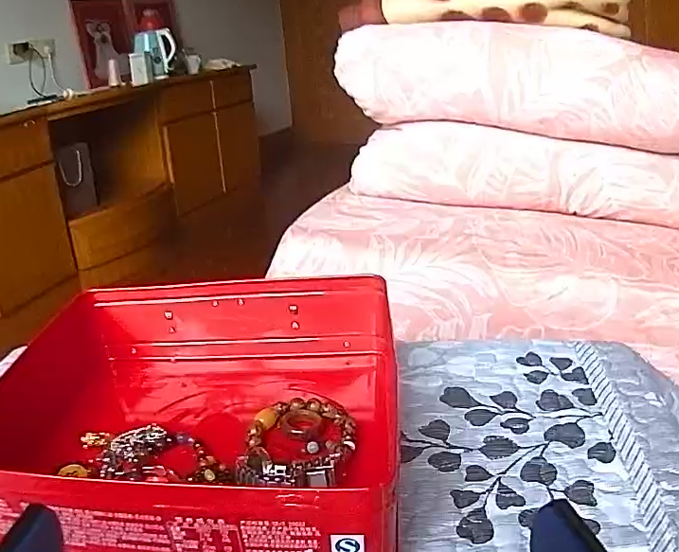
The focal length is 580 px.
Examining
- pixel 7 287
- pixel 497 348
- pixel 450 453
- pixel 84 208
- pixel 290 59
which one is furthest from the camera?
pixel 290 59

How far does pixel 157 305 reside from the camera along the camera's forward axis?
0.454 meters

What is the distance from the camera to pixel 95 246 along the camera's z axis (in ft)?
6.422

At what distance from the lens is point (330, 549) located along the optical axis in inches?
9.60

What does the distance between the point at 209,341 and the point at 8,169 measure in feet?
4.993

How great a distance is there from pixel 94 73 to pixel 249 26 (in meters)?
1.524

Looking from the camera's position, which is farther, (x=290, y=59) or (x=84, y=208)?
(x=290, y=59)

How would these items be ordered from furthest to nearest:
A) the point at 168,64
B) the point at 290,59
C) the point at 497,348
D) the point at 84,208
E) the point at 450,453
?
the point at 290,59, the point at 168,64, the point at 84,208, the point at 497,348, the point at 450,453

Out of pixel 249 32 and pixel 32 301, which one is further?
pixel 249 32

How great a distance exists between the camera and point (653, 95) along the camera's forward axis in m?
0.797

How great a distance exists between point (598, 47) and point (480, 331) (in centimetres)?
51.2

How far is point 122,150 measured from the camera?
2.350m

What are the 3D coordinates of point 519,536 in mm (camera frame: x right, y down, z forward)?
(99, 136, 278)

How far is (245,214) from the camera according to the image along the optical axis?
2.691 metres

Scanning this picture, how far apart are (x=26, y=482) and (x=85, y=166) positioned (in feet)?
6.445

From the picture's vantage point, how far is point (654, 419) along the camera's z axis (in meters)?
0.355

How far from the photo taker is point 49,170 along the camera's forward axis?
176.4 centimetres

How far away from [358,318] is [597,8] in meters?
0.793

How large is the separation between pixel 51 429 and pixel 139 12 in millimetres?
2903

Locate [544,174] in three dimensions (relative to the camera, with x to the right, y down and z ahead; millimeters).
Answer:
(338, -171, 910)

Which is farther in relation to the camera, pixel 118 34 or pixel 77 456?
pixel 118 34

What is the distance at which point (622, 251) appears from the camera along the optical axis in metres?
0.807

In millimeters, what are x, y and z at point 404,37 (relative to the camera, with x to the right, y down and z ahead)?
(116, -410, 938)
